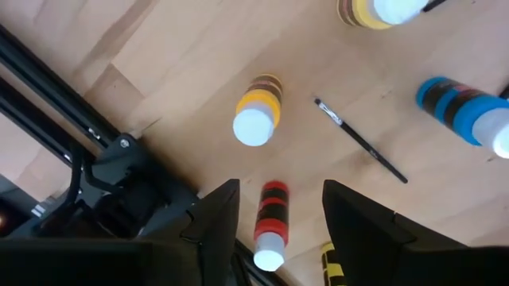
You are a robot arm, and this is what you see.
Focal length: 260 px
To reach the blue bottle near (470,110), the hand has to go right.
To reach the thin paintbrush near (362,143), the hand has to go right.
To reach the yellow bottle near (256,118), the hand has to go left.
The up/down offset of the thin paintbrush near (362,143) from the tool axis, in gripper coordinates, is 3.4 cm down.
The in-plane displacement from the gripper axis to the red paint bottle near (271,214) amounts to 0.4 cm right and 9.6 cm down.
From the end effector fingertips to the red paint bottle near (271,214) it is 15.3 cm.
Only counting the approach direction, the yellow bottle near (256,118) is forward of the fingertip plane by 6.8 cm.
